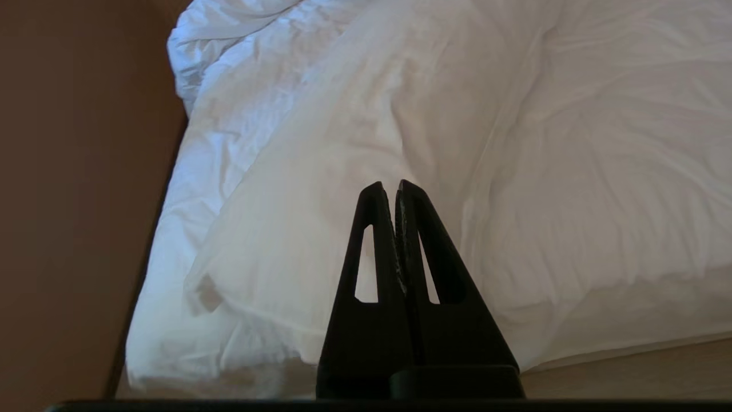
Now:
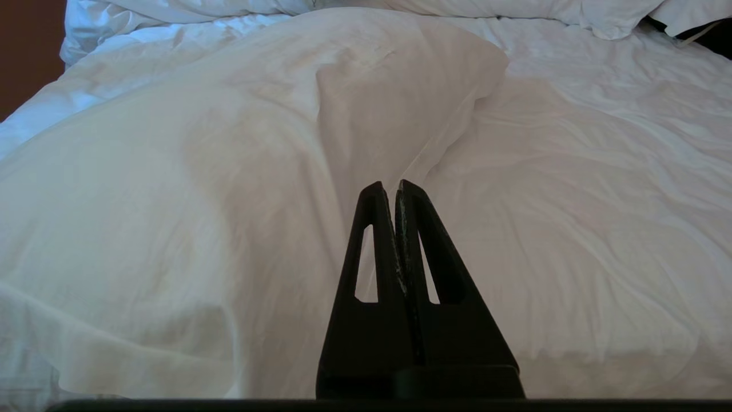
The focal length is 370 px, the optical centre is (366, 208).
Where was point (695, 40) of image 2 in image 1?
out of view
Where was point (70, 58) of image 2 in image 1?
[185, 94]
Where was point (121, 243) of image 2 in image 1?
[308, 278]
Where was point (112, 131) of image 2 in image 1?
[271, 199]
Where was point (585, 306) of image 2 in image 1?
[680, 230]
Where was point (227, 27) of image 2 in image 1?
[291, 21]
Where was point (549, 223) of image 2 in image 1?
[637, 153]
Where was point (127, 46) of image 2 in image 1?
[222, 73]
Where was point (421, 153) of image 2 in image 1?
[494, 127]
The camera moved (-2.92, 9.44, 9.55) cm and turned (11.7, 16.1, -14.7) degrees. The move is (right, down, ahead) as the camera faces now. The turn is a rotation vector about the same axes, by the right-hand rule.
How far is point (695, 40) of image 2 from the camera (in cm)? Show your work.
Same point in image 1: out of view, so can't triangulate
Estimated depth ≈ 94.7 cm
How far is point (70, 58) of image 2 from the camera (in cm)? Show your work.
Same point in image 1: (185, 94)
Lens distortion: small
Without the rotation = (185, 94) rotated by (-11.7, -16.1, 14.7) degrees = (82, 98)
Shift in y = 98 - 58 = 40 px
Pixels from centre = 98 - 208 = -110 px
Depth = (focal length · move down - pixels from centre · move ahead) / shift = (370 · 9.44 - (-110) · 9.55) / 40 = (3492.8 - (-1050.5)) / 40 = 4543.3 / 40 = 113.6 cm
